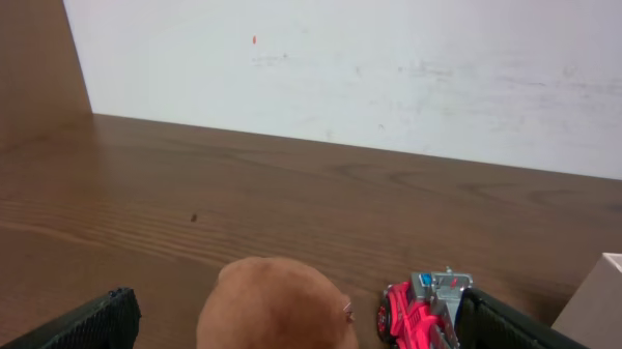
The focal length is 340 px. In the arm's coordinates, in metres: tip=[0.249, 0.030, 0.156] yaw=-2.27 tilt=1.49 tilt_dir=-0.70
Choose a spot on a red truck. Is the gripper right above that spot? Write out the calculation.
Red truck: pixel (420, 326)
Going straight down, the gripper lands: below the image
Error right in the image ≈ 0.094 m
Error up in the image ≈ 0.082 m
Image right, in the arm's axes = (cos(yaw), sin(yaw)) = (cos(-2.27), sin(-2.27)) = (-0.644, -0.765)
Image up, in the arm's axes = (-sin(yaw), cos(yaw)) = (0.765, -0.644)
Move = error right · image right + error up · image up = 0.094 · (-0.644, -0.765) + 0.082 · (0.765, -0.644) = (0.002, -0.125) m
Goal = tip + move = (0.249, 0.030) + (0.002, -0.125) = (0.251, -0.095) m
Distance to move = √(0.002² + (-0.125)²) = 0.125 m
Lined up (within 0.02 m)? 0.125 ≥ 0.02, so no
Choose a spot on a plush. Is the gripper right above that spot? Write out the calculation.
Plush: pixel (275, 321)
Going straight down, the gripper lands: below the image
Error right in the image ≈ -0.003 m
Error up in the image ≈ 0.066 m
Image right, in the arm's axes = (cos(yaw), sin(yaw)) = (cos(-2.27), sin(-2.27)) = (-0.644, -0.765)
Image up, in the arm's axes = (-sin(yaw), cos(yaw)) = (0.765, -0.644)
Move = error right · image right + error up · image up = -0.003 · (-0.644, -0.765) + 0.066 · (0.765, -0.644) = (0.052, -0.040) m
Goal = tip + move = (0.249, 0.030) + (0.052, -0.040) = (0.301, -0.010) m
Distance to move = √(0.052² + (-0.040)²) = 0.066 m
Lined up (within 0.02 m)? 0.066 ≥ 0.02, so no
